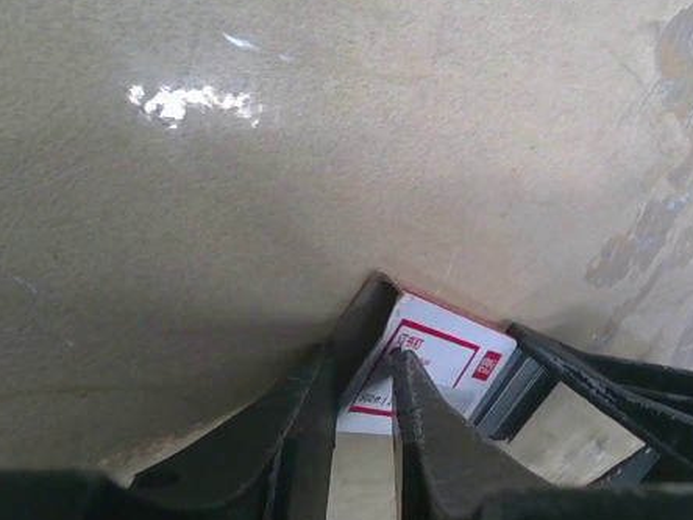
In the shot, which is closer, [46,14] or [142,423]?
[46,14]

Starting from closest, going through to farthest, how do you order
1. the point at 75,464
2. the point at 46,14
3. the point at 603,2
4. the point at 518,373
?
the point at 46,14 < the point at 75,464 < the point at 603,2 < the point at 518,373

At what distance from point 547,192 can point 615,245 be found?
67 mm

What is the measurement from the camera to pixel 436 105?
13.2 cm

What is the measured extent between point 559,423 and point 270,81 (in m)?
0.242

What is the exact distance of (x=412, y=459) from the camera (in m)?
0.081

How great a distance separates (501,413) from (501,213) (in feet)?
0.257

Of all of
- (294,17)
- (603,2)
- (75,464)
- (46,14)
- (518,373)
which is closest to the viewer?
(46,14)

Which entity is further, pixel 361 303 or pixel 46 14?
pixel 361 303

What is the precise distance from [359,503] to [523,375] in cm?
7.0

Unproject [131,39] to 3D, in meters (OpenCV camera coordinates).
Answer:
(-0.031, -0.032, 0.090)

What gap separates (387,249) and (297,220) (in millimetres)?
30

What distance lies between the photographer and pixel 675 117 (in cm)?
20.1

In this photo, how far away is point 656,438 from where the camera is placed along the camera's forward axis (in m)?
0.165

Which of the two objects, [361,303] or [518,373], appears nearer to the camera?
[361,303]

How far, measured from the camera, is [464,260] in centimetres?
16.8

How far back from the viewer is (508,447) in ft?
0.857

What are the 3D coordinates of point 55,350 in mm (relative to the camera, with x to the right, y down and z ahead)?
(-50, 16, 108)

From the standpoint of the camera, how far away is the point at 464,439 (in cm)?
8.7

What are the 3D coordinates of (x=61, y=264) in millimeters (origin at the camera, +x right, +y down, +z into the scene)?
(-45, 1, 101)

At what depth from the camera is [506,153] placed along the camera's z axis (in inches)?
6.12

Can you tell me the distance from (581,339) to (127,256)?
7.92 inches

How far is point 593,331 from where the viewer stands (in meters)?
0.255
